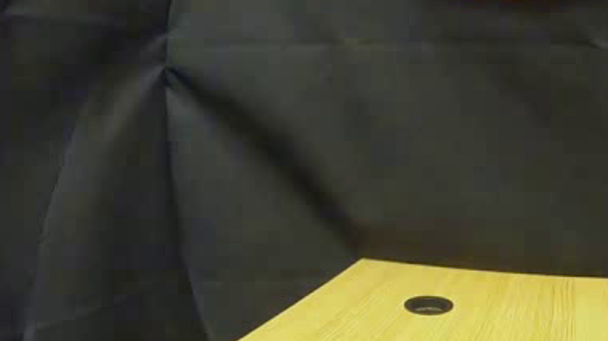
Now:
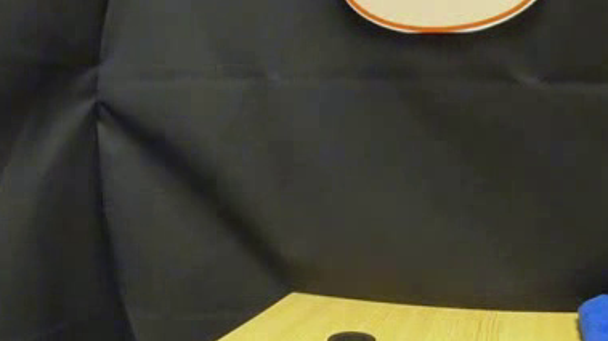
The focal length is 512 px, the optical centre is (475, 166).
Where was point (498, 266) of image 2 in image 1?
[574, 232]
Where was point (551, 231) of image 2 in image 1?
out of view
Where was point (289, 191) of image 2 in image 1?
[365, 156]
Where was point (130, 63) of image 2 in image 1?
[200, 29]
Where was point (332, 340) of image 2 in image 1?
[409, 304]
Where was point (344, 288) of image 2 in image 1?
[417, 254]
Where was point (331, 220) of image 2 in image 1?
[407, 185]
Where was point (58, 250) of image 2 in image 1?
[123, 217]
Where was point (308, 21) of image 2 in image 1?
out of view
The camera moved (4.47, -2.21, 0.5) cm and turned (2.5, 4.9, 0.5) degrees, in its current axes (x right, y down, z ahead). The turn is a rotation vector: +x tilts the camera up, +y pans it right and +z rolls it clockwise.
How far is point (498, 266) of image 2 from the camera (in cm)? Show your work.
Same point in image 1: (574, 232)
Lens distortion: too large to triangulate
Estimated depth ≈ 65.9 cm
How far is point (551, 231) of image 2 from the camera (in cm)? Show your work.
Same point in image 1: out of view, so can't triangulate
Estimated depth ≈ 64.1 cm
